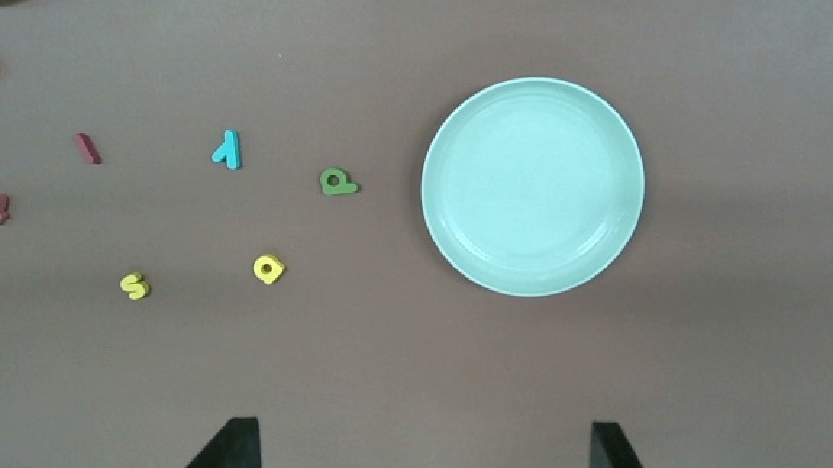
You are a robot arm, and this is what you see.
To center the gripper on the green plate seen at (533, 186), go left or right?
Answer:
Hmm, right.
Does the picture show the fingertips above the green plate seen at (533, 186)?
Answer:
No.
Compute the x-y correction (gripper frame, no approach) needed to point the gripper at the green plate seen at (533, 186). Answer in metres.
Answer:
It's 0.076 metres right and 0.058 metres up in the gripper's frame.
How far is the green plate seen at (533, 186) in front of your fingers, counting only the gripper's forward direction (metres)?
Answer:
It's 0.364 metres.
